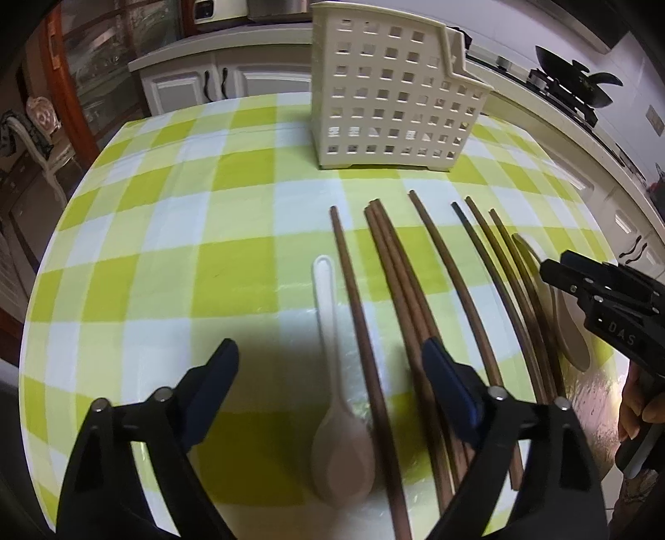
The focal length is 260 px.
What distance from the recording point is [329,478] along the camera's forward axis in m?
0.09

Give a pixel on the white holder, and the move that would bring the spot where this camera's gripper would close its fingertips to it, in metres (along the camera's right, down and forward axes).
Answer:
(395, 92), offset (0.048, -0.172, 0.024)

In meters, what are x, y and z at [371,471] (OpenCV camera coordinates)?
(0.019, 0.093, 0.093)

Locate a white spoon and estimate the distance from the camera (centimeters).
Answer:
[336,419], 10.8 centimeters

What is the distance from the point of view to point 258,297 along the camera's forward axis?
15.4cm

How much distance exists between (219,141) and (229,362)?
25.0 cm

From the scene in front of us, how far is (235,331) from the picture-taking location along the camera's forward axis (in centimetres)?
14.2

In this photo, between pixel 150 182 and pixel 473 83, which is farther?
pixel 150 182

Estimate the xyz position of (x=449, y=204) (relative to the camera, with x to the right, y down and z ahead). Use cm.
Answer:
(10.7, -6.2, 21.0)

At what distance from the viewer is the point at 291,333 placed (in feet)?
0.47

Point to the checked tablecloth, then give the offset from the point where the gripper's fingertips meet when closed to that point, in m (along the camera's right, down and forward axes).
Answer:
(166,258), offset (-0.123, -0.046, 0.032)

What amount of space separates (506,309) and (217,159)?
292mm

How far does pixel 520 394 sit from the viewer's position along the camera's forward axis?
0.13m

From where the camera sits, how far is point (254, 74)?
1.605ft

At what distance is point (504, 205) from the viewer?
0.731 feet

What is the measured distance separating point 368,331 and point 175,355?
11.9cm

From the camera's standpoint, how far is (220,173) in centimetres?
21.1

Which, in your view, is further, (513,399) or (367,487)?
(367,487)

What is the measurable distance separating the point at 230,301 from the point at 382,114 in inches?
7.02

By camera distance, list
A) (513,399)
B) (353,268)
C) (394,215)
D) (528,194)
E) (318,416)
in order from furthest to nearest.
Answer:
(528,194), (394,215), (353,268), (318,416), (513,399)
